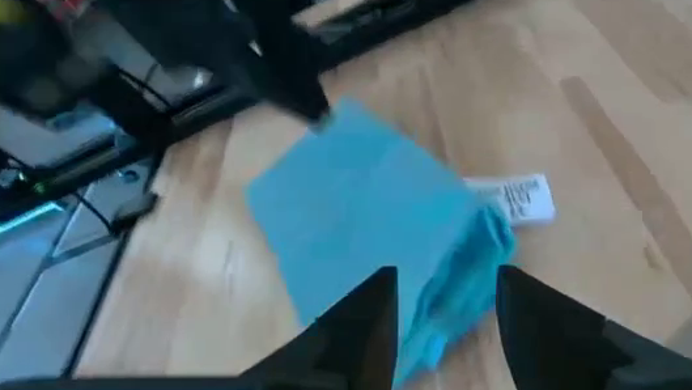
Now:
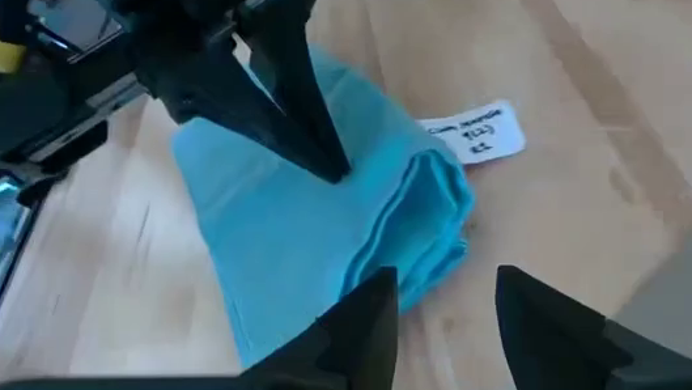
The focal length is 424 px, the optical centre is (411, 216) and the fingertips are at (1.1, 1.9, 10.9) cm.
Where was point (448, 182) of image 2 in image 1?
[497, 232]
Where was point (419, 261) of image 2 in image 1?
[474, 294]
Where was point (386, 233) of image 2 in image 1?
[449, 274]
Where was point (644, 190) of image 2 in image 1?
[671, 265]
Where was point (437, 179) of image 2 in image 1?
[489, 229]
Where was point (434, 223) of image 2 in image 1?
[487, 265]
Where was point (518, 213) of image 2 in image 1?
[555, 273]
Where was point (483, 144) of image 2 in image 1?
[521, 210]
